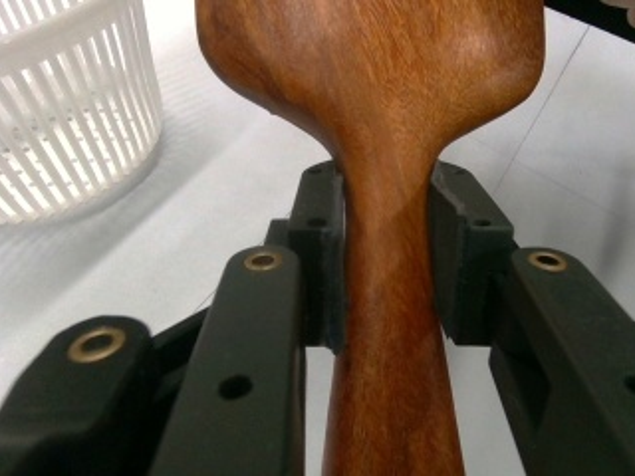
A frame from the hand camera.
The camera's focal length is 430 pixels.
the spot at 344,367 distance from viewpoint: 0.088 meters.
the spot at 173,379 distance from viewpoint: 0.068 meters.
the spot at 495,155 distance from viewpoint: 0.288 meters.
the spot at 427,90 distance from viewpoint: 0.098 meters.
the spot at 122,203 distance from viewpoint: 0.236 meters.
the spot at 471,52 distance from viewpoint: 0.101 meters.
